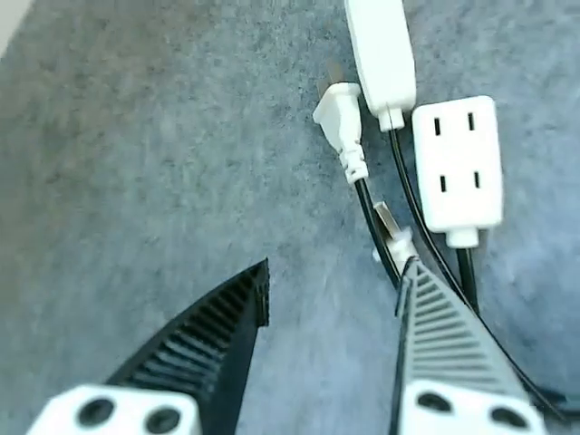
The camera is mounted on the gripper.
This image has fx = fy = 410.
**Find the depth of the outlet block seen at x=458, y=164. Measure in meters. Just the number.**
0.155

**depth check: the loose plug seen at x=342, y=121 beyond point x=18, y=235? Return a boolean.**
false

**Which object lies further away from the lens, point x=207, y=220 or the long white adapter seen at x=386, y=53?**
point x=207, y=220

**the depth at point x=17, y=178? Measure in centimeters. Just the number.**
23.7

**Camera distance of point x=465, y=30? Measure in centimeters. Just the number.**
17.0

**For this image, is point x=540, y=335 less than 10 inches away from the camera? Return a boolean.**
true

